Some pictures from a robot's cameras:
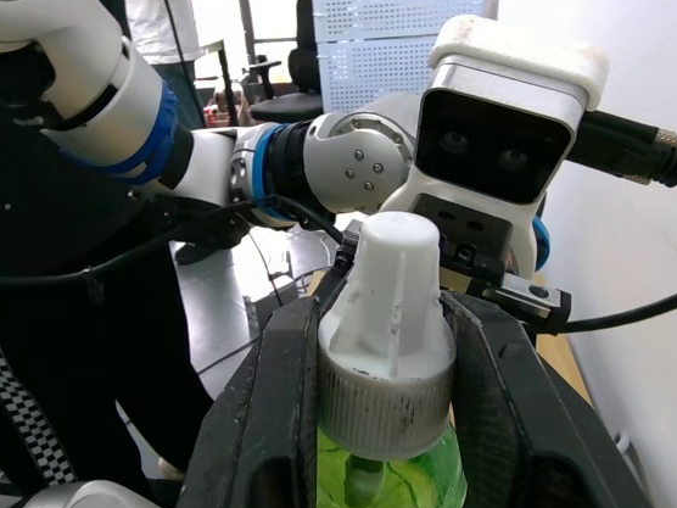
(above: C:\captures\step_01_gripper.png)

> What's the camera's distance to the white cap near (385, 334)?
8.3 centimetres
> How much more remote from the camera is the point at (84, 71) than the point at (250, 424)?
15.8 centimetres
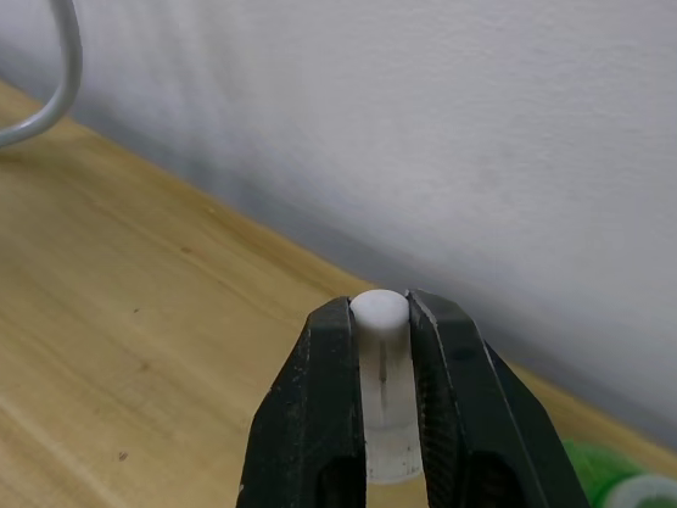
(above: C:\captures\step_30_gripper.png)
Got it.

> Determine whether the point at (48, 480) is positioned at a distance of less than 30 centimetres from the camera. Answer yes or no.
yes
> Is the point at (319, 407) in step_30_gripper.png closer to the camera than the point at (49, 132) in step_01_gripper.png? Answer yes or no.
yes
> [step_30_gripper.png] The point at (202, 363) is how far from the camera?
14.7 centimetres
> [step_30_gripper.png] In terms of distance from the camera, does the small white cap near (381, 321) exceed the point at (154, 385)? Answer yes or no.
no
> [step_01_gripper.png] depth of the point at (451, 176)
15.5 centimetres
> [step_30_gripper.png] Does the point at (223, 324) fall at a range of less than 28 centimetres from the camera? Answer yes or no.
yes
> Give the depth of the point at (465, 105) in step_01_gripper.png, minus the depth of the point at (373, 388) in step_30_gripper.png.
3.0 centimetres
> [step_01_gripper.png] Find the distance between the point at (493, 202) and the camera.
15.4 centimetres
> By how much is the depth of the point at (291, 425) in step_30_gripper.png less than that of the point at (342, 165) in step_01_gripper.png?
20.2 centimetres
